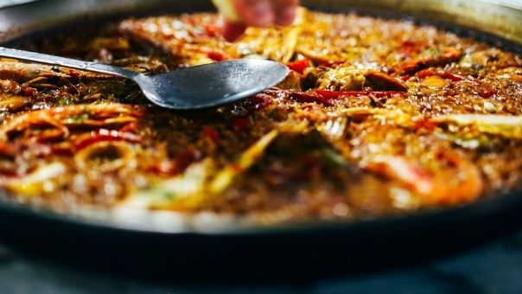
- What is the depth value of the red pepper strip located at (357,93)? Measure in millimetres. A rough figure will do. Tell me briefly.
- 585 mm from the camera.
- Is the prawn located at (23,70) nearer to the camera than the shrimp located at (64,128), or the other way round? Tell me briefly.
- Looks like the shrimp.
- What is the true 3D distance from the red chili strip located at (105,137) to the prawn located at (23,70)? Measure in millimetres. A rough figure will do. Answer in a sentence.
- It's about 135 mm.
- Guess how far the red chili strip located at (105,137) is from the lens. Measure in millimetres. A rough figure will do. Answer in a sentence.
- That's 514 mm.
